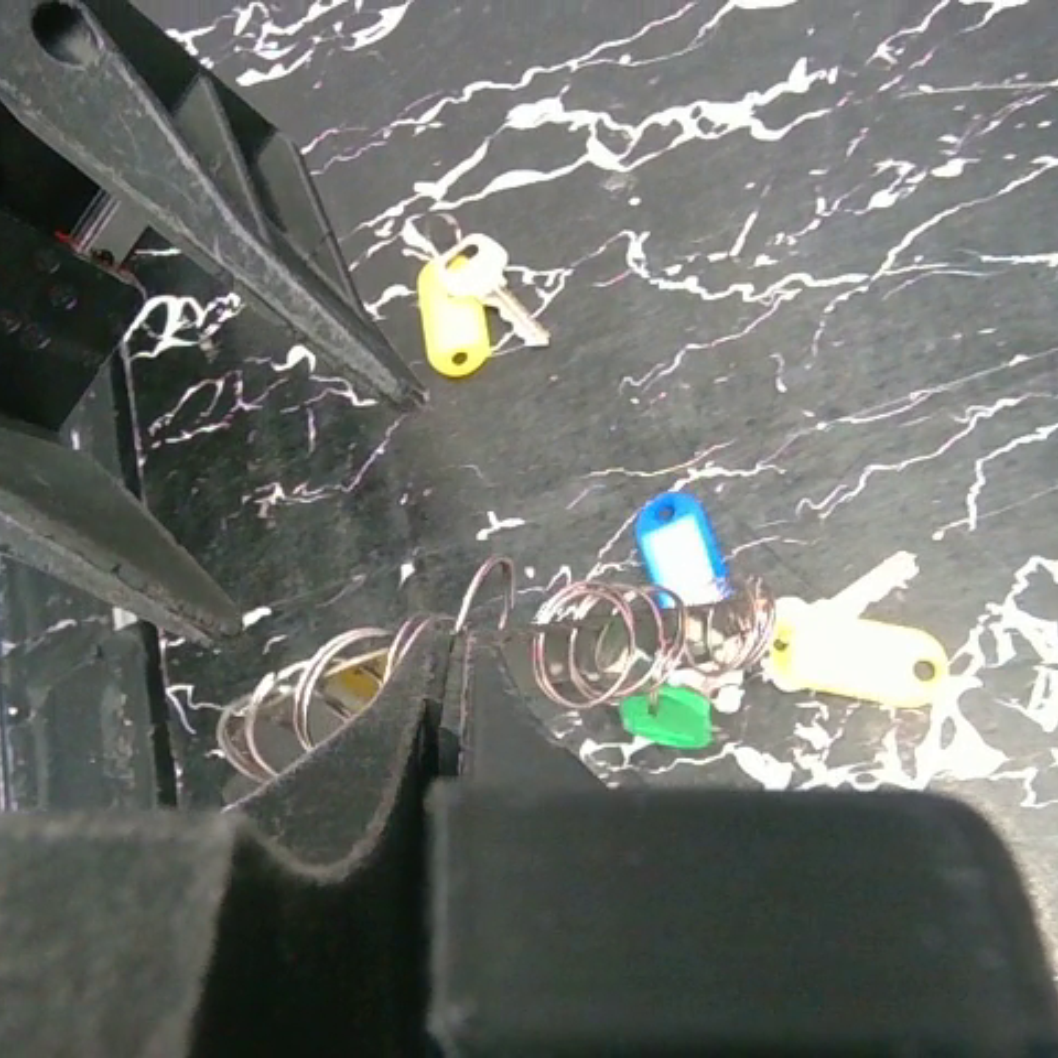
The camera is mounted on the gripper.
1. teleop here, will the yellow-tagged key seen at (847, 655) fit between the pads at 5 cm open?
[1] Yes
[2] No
[1]
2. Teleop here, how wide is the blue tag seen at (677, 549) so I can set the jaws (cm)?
2.2 cm.
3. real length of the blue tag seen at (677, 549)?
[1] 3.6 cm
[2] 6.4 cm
[1]
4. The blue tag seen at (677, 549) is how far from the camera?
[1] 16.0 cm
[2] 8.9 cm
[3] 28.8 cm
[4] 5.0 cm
[3]
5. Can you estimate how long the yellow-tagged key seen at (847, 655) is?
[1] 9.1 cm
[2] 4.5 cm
[2]
